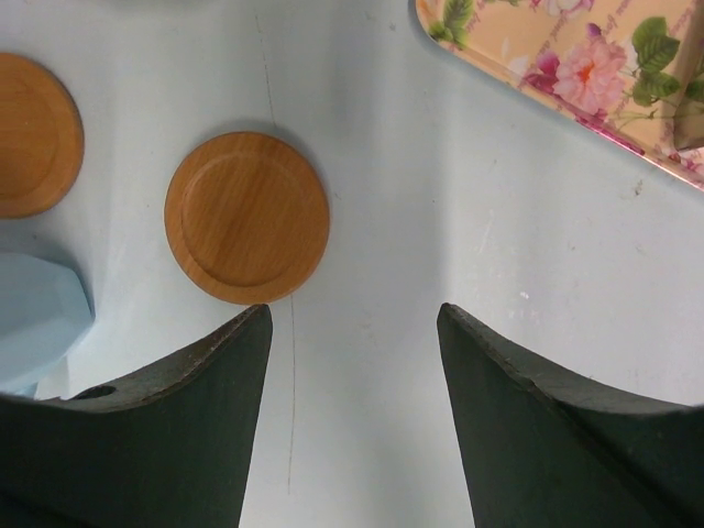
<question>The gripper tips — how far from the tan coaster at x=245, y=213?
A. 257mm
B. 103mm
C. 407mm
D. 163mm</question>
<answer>B</answer>
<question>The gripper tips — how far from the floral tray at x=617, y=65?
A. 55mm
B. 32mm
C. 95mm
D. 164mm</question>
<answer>D</answer>
